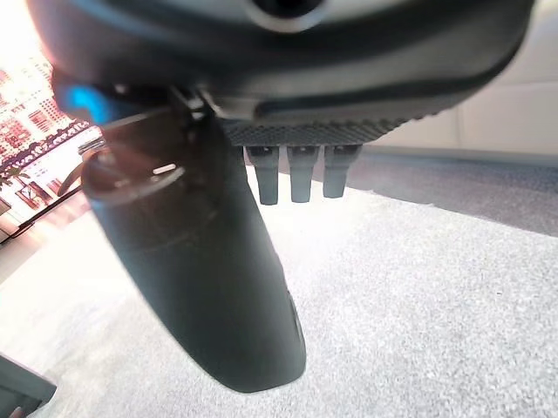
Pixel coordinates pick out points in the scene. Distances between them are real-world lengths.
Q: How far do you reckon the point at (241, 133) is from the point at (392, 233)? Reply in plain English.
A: Approximately 22.2 inches.
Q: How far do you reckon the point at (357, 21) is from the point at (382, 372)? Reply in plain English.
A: Approximately 17.7 inches.
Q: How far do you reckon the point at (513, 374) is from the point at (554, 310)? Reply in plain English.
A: Approximately 4.1 inches.
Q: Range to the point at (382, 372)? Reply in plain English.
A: Depth: 15.0 inches.
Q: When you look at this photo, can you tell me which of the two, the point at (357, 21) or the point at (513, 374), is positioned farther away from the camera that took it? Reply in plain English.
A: Probably the point at (513, 374).
